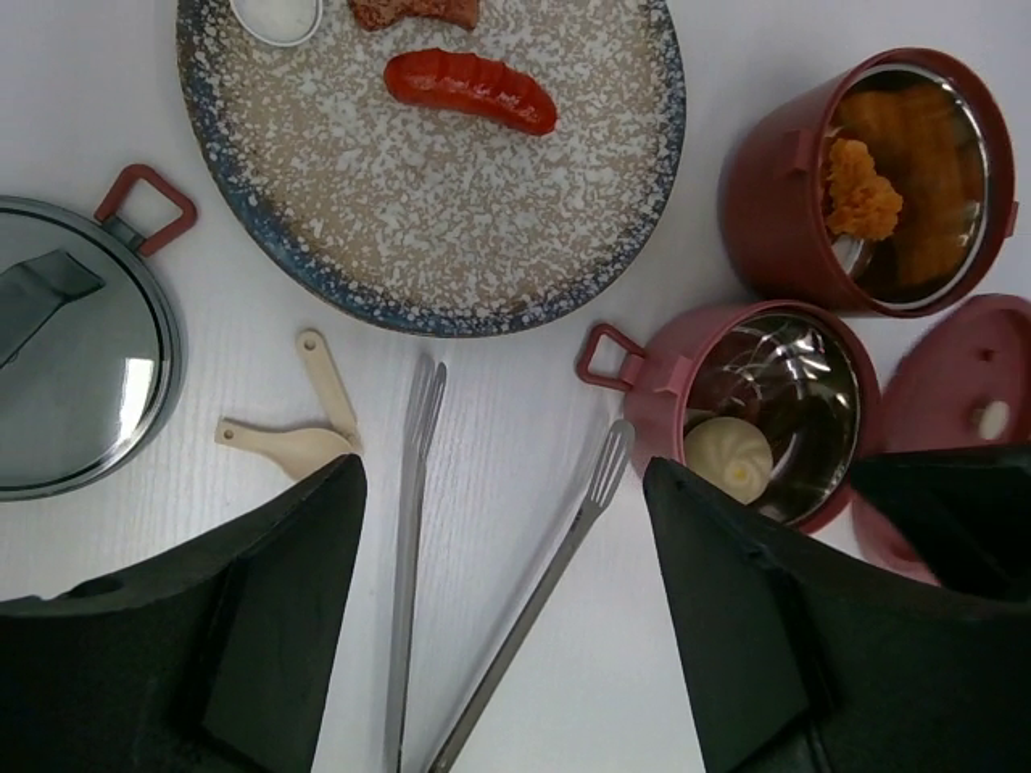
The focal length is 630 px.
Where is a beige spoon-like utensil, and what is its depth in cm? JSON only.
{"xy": [302, 451], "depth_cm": 34.0}
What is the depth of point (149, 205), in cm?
31.3
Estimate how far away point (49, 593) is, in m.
0.32
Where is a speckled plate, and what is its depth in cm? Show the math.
Location: (430, 221)
Endpoints: (210, 168), (675, 168)
Span in pixels = 675 - 210 = 465 px
Physical span ≈ 25.7 cm
Distance from the camera = focal length × physical span / span in pixels = 630 × 25.7 / 465 = 34.8 cm
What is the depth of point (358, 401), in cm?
35.3
